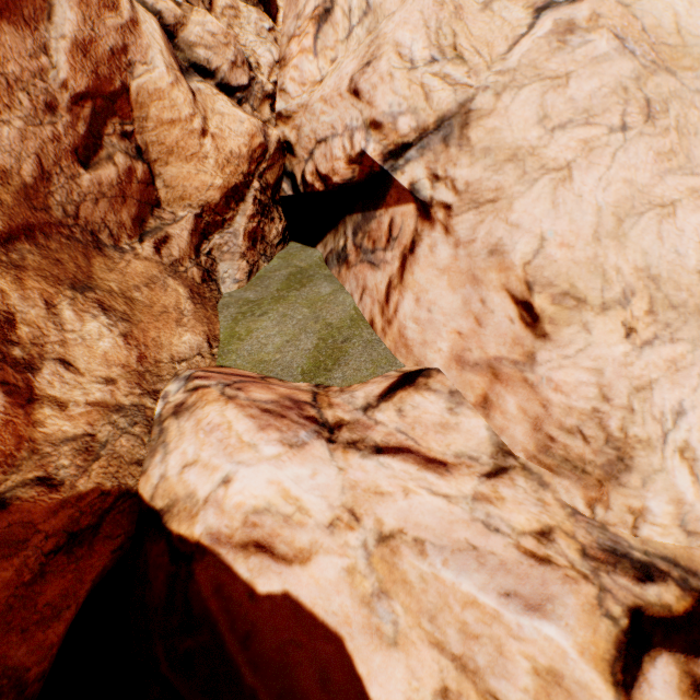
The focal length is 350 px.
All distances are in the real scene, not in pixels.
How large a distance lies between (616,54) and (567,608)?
11.6m

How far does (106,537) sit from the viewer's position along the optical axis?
18.5 ft

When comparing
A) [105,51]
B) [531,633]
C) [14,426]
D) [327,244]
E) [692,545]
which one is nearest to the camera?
[14,426]

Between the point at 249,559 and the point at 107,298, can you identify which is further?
the point at 107,298

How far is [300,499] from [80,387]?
4513 mm

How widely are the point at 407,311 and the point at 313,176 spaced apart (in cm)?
615

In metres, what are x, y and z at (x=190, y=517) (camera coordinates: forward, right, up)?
(6.00, -2.73, -2.88)

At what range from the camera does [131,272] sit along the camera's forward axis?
8.72 meters

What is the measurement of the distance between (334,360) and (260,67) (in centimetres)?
990

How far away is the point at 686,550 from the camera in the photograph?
20.0ft

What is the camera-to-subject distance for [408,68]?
898 centimetres

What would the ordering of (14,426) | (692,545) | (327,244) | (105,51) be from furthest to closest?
1. (327,244)
2. (105,51)
3. (692,545)
4. (14,426)

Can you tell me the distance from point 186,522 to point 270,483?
1.49 meters

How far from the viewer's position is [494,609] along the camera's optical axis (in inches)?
229

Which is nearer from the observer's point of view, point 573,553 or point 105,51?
point 573,553

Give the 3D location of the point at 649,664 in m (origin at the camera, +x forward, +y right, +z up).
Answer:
(5.12, 4.38, -4.60)

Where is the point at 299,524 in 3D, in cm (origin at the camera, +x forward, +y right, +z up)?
(619, -90, -309)

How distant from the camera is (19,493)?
4836 mm

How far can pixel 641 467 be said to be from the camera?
6195 mm

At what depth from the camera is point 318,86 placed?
428 inches

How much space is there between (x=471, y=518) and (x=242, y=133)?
1157cm

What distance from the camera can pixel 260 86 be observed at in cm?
1158

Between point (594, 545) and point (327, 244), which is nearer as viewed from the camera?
point (594, 545)
